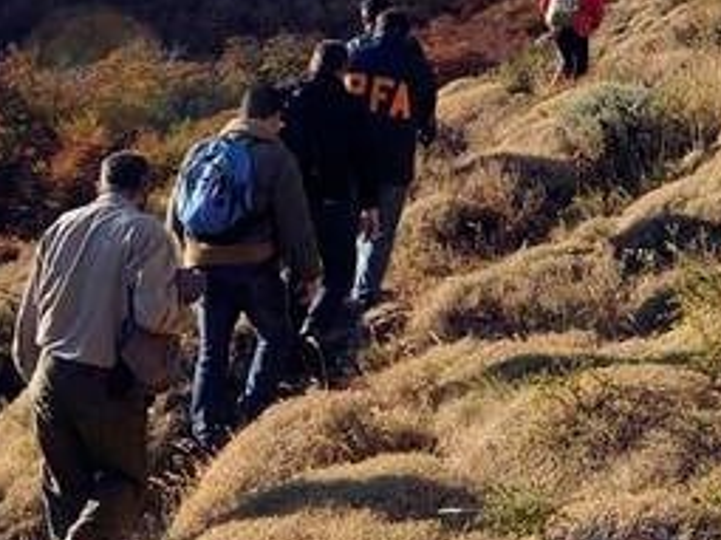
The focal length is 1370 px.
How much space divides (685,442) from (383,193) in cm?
318

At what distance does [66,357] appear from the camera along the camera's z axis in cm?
564

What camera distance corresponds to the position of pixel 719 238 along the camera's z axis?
24.1ft

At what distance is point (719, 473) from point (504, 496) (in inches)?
28.7

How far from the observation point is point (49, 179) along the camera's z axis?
17.9m

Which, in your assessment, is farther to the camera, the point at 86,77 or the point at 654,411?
the point at 86,77

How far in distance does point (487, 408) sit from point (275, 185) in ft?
4.88

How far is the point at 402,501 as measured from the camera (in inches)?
202

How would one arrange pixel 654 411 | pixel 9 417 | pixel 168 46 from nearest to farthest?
pixel 654 411 → pixel 9 417 → pixel 168 46

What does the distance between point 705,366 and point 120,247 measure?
2.44 meters

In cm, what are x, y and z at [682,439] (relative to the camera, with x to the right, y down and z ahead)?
(116, 61, 491)

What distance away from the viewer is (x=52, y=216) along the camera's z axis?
17113 mm

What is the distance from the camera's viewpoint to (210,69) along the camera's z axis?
24.5 m

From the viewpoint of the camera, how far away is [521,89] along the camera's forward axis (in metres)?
14.2

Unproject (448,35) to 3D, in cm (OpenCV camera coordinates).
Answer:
(170, -454, 2625)

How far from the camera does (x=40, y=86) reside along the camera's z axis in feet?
71.9

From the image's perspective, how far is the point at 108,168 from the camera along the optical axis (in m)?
5.77

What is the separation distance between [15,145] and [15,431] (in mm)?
11503

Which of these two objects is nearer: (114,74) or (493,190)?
(493,190)

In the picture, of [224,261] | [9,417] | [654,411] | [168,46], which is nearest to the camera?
[654,411]

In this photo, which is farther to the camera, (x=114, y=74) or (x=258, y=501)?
(x=114, y=74)

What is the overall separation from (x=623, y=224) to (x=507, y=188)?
1466 mm

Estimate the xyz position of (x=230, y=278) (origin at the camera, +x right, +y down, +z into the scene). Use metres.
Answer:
(-0.61, 0.04, 6.52)
